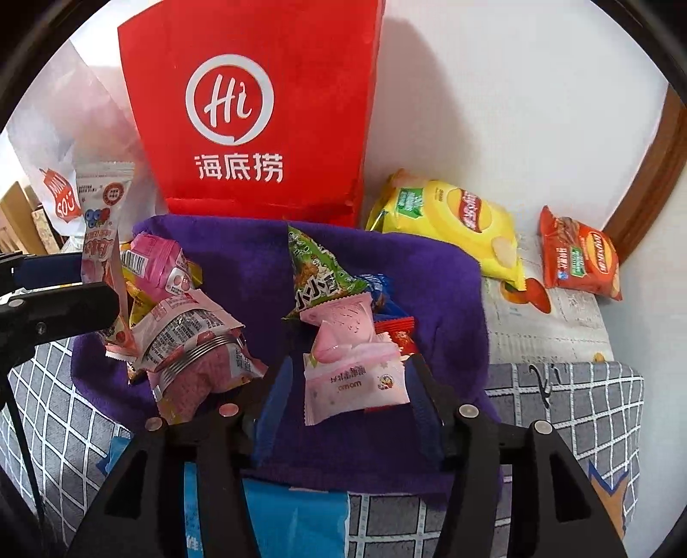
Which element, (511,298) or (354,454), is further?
(511,298)

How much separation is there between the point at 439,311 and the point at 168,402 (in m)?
0.217

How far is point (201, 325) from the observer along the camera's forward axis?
0.137 meters

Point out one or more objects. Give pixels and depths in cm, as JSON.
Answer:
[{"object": "pink packet", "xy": [343, 331], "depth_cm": 15.8}, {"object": "tall red paper bag", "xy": [258, 107], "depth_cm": 15.8}, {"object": "yellow chip bag", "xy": [454, 218], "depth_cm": 25.7}, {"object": "green packet", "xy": [317, 275], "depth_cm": 18.9}, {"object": "pink-and-white packet", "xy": [356, 382], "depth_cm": 16.2}, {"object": "purple cloth", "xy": [428, 280], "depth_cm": 23.0}]

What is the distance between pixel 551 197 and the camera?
29.1cm

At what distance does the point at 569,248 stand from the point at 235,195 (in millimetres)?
410

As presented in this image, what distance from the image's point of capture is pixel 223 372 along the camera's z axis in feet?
0.498

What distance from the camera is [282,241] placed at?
24.5 centimetres

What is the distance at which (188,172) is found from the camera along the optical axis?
21.0 cm

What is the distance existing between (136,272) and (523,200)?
46.2 cm

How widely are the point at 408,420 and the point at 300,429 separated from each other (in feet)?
0.254

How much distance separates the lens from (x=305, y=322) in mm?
195

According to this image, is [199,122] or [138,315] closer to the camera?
[138,315]

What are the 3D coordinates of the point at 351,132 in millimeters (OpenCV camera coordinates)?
(3, -117, 169)

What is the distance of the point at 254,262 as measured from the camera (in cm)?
24.6

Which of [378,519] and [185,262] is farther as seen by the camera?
[185,262]

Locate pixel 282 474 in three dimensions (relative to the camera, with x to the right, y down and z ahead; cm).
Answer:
(-3.8, 10.4, 12.3)

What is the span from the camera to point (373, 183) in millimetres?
321
